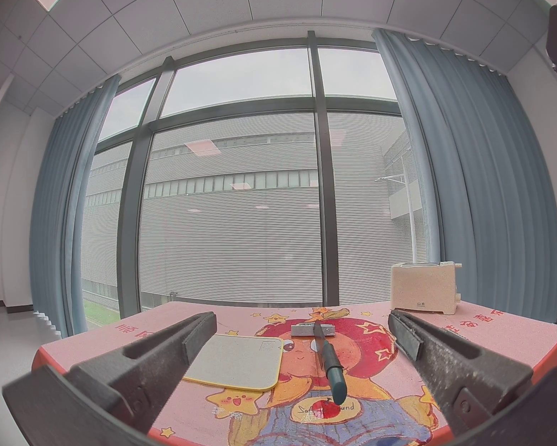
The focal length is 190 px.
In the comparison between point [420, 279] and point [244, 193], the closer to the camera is point [420, 279].
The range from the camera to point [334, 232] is 99.6 centimeters.
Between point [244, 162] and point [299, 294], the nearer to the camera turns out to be point [299, 294].
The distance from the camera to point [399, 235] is 99.7 centimeters.
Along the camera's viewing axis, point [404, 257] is 97.5 centimeters out.
